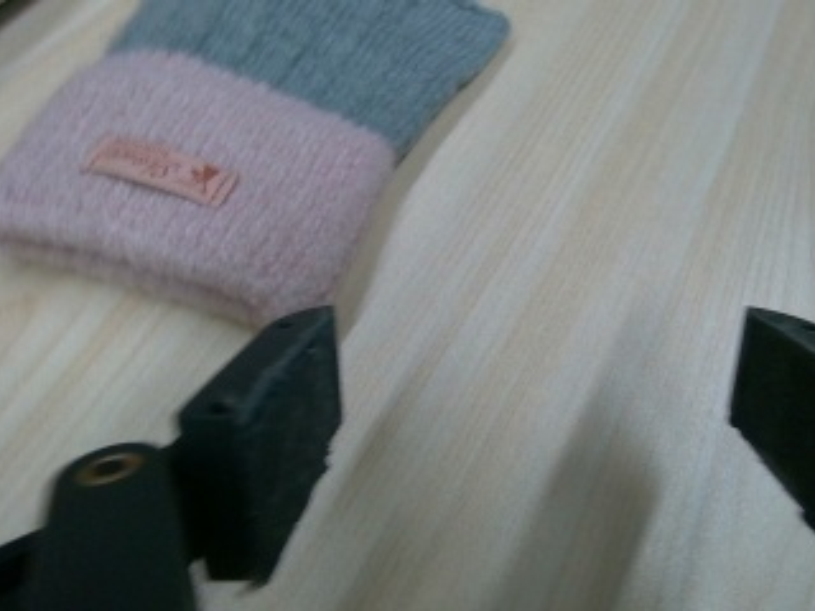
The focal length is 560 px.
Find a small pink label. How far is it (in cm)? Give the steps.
Position in the image: (141, 161)
Edges: (95, 149), (230, 188)
Apparent span = √((230 − 95)² + (188 − 149)²) = 141 px
True span ≈ 3.2 cm
Distance from the camera = focal length × true span / apparent span = 560 × 3.2 / 141 = 12.7 cm
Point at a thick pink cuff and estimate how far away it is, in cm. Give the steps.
Position in the image: (243, 248)
Edges: (29, 128), (353, 250)
Apparent span = √((353 − 29)² + (250 − 128)²) = 346 px
True span ≈ 8.2 cm
Distance from the camera = focal length × true span / apparent span = 560 × 8.2 / 346 = 13.3 cm
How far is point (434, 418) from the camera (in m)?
0.12
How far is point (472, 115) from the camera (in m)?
0.16
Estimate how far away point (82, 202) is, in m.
0.12
